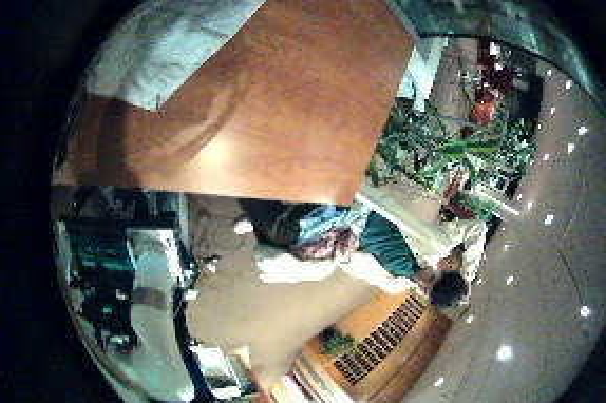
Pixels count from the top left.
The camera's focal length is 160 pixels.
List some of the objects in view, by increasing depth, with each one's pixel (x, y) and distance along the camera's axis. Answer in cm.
white cloth: [275, 264]; 58.0 cm
small green plant: [334, 342]; 322.8 cm

